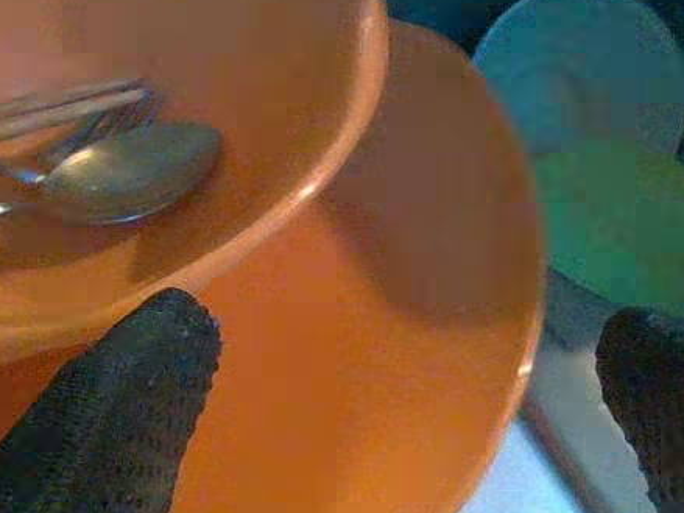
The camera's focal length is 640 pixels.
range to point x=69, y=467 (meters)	0.059
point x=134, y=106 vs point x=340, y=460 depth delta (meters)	0.049
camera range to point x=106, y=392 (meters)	0.068
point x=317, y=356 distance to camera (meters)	0.173
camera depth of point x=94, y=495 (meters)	0.062
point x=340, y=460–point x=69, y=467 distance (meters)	0.100
